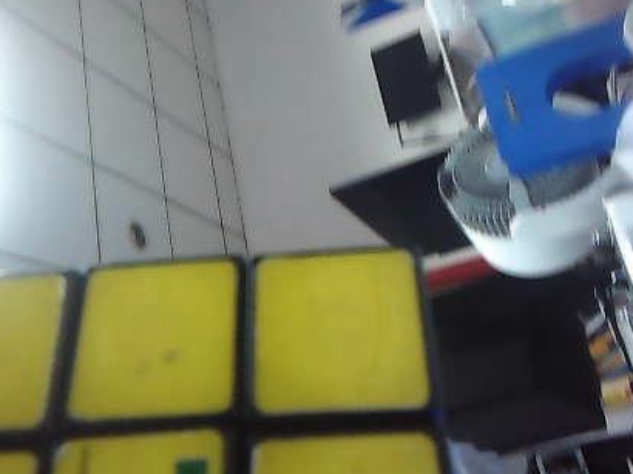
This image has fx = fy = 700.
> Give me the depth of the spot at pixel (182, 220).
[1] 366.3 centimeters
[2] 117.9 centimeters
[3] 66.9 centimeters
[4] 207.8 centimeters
1
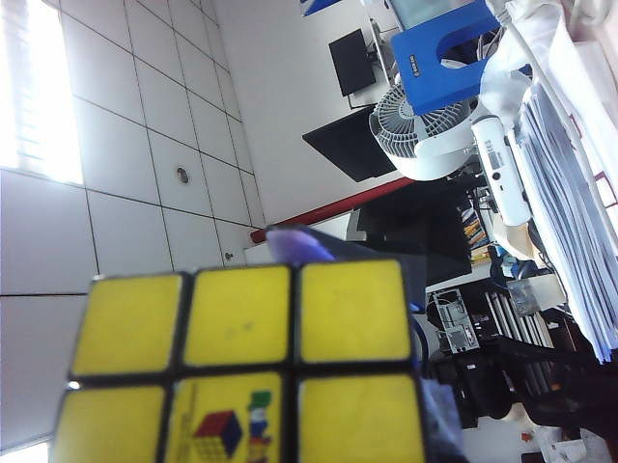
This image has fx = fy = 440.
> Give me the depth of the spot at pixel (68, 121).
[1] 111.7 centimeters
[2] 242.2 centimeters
2
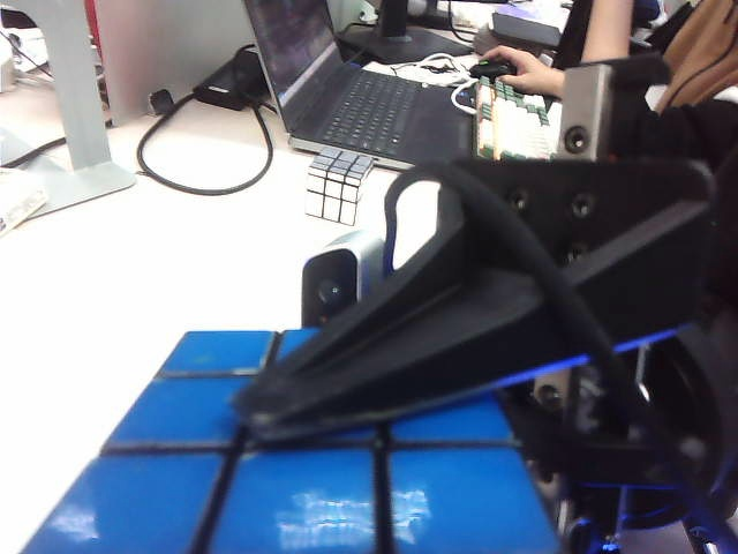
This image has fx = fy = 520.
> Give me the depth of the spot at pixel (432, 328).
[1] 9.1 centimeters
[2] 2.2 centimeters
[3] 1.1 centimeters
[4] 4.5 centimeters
1
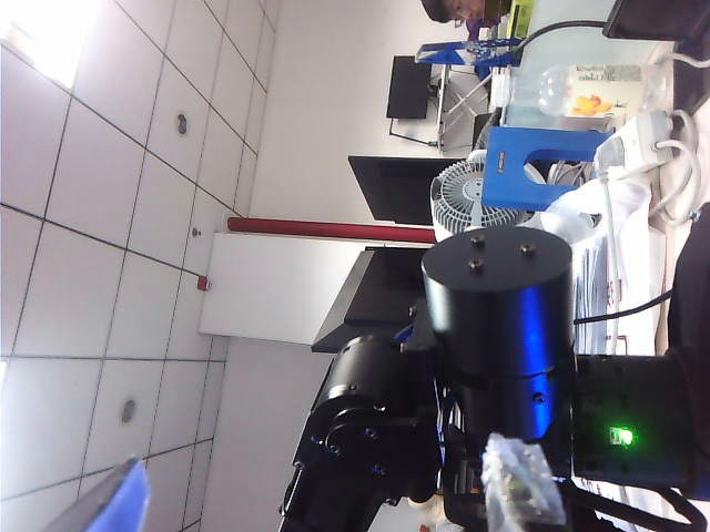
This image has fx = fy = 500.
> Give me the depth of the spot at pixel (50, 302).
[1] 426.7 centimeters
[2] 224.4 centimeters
2
